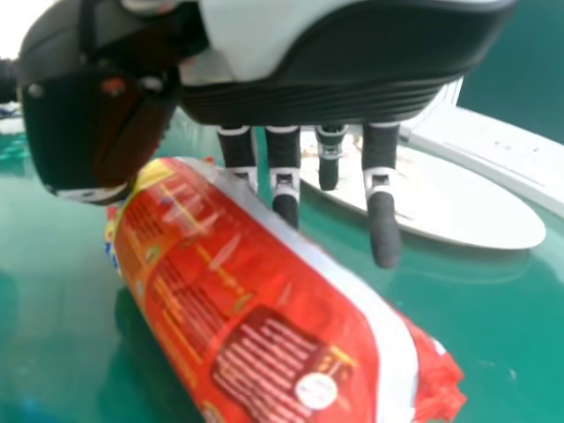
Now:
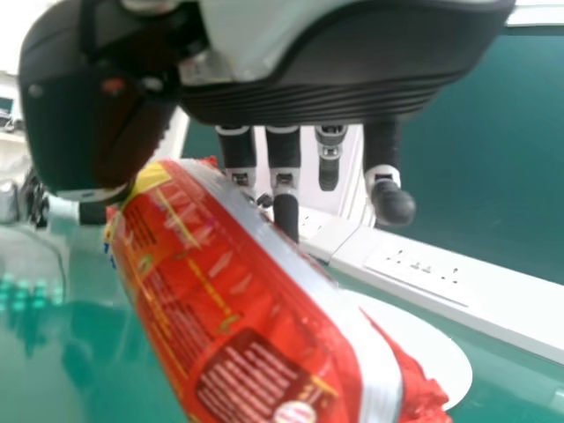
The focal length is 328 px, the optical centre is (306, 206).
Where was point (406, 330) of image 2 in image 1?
[482, 193]
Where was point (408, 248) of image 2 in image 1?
[489, 127]
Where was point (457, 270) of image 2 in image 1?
[537, 152]
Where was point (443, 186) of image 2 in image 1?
[527, 68]
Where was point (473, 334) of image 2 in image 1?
[548, 214]
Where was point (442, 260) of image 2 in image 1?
[522, 141]
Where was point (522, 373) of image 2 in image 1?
out of view
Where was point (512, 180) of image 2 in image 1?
out of view
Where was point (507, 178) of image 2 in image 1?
out of view
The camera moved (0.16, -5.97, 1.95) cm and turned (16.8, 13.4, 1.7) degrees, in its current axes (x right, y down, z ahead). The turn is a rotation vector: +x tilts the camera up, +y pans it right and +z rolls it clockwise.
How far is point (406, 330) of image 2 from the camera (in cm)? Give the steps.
Match in image 1: (482, 193)
Lens distortion: too large to triangulate
Depth by eye ~ 38.0 cm
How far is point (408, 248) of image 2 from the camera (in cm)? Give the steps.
Match in image 1: (489, 127)
Lens distortion: too large to triangulate
Depth by eye ~ 60.3 cm
